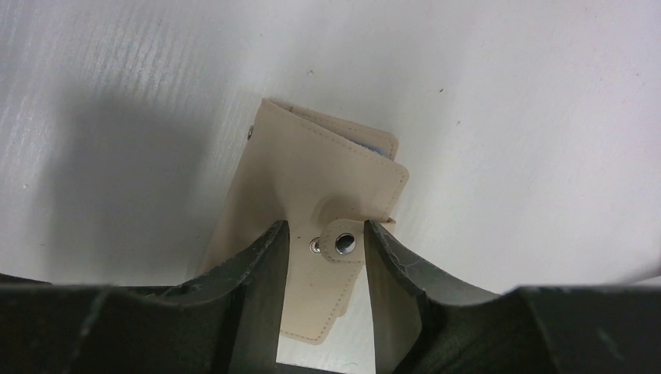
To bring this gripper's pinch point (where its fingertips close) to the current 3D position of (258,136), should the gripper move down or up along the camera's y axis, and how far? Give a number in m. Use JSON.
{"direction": "up", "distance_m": 0.039}

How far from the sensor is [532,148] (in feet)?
0.660

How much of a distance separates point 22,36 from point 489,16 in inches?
8.19

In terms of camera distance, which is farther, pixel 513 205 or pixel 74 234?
pixel 513 205

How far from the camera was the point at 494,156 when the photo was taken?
19.5 centimetres

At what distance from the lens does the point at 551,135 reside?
20.3cm

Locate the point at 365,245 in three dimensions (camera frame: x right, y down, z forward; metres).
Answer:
(0.016, 0.025, 0.148)

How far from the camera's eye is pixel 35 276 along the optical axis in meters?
0.146

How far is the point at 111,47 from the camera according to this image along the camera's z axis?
0.135 meters

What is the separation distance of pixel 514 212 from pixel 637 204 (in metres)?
0.105

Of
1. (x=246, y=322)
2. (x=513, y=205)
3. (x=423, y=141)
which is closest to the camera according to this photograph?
(x=246, y=322)

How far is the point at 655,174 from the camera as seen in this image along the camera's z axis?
0.233m

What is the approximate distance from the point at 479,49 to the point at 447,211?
0.090 m

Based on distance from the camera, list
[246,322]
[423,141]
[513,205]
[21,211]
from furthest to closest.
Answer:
[513,205] → [423,141] → [21,211] → [246,322]

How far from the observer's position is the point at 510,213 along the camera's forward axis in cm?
20.8

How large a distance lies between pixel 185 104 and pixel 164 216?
52mm

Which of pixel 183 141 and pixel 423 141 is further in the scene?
pixel 423 141

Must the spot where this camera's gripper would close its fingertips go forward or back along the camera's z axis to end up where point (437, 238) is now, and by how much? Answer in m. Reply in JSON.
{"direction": "forward", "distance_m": 0.048}

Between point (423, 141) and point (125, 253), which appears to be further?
point (423, 141)

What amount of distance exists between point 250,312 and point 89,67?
0.125m

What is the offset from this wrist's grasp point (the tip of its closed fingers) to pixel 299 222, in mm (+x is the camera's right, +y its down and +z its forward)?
(-12, -1, 10)

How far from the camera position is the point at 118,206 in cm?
14.9

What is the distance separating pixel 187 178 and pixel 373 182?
8.7 centimetres

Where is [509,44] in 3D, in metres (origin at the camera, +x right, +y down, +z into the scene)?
(0.098, -0.078, 0.182)

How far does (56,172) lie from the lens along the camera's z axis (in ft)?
0.457

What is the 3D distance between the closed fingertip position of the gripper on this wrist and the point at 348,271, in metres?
0.036

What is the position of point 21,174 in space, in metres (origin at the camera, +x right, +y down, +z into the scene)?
(-0.126, -0.005, 0.136)
